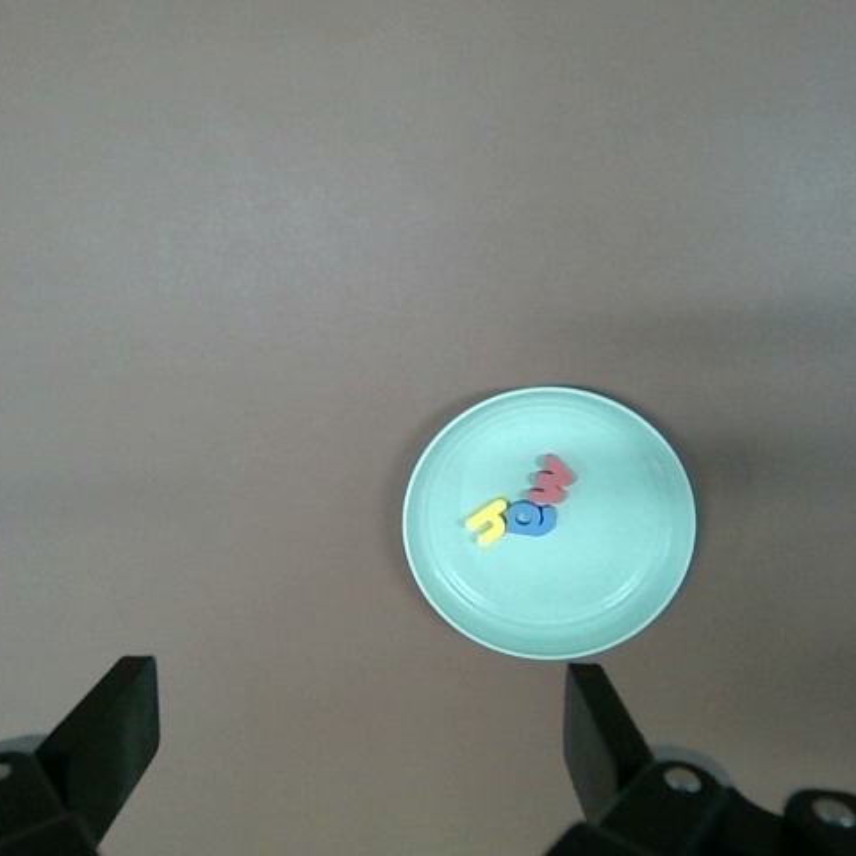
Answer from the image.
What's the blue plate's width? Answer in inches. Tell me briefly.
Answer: About 7.8 inches.
